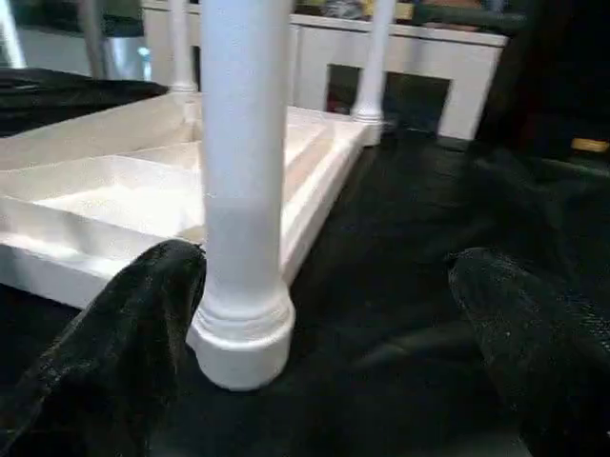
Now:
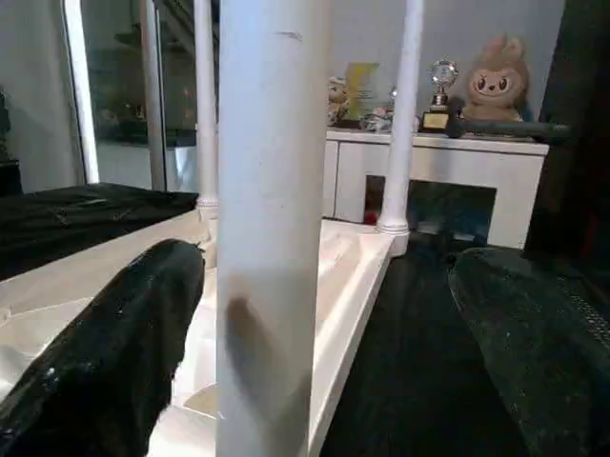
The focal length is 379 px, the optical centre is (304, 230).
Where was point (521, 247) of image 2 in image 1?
[470, 139]
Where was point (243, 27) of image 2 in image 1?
out of view
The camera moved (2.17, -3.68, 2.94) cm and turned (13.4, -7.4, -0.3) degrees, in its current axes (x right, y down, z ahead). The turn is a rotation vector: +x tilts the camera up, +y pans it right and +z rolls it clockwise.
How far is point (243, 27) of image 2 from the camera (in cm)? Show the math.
Same point in image 1: out of view, so can't triangulate
Estimated depth ≈ 10.5 cm
